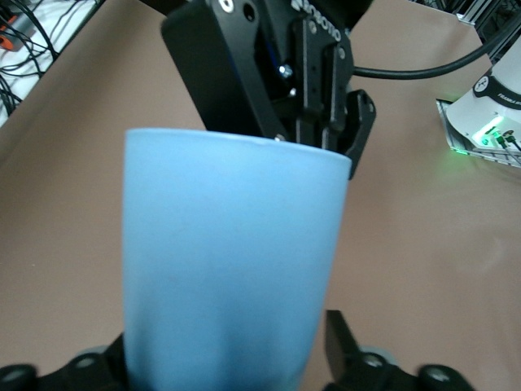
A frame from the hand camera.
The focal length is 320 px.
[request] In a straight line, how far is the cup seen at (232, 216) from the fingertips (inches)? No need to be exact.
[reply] 3 inches
